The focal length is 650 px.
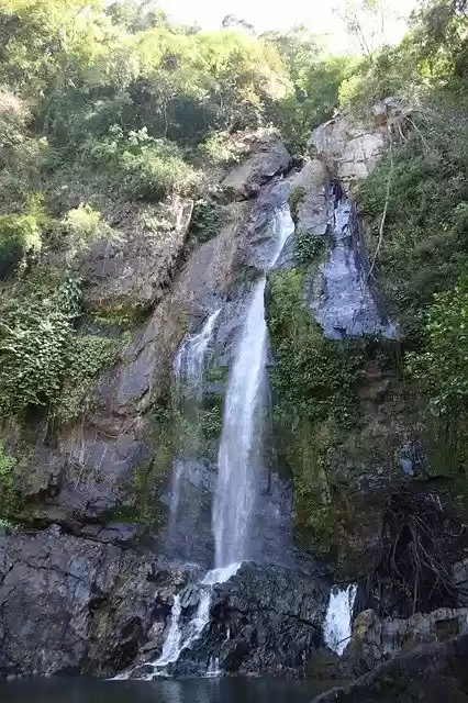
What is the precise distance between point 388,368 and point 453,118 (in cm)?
715

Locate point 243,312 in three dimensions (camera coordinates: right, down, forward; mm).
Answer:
(240, -1001, 16578)

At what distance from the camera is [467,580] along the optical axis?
1010 centimetres

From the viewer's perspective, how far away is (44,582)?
42.9 feet

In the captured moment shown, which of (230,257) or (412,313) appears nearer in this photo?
(412,313)

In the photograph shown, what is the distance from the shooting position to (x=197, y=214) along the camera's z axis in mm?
20422

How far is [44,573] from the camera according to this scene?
521 inches

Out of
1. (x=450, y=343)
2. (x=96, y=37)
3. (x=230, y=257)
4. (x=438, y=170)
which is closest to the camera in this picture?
(x=450, y=343)

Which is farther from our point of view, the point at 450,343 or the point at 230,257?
the point at 230,257

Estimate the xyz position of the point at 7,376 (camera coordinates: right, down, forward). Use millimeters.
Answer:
(-5571, 607, 15867)

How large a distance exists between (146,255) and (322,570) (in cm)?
1029

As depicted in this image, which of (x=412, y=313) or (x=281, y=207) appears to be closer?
(x=412, y=313)

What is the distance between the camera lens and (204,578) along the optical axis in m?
12.7

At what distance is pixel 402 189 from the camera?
15.2 meters

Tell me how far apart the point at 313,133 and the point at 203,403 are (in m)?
11.4

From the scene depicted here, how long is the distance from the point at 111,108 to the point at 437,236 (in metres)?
14.4

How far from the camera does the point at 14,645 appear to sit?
1236 centimetres

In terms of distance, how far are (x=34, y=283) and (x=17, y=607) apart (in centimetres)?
888

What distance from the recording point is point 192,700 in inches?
342

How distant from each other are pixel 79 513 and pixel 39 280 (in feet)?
23.4

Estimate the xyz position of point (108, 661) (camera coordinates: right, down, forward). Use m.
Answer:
(-2.29, 5.65, 11.77)

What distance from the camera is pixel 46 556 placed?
13539 mm

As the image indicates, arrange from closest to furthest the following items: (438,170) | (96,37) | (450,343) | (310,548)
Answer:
(450,343) → (310,548) → (438,170) → (96,37)
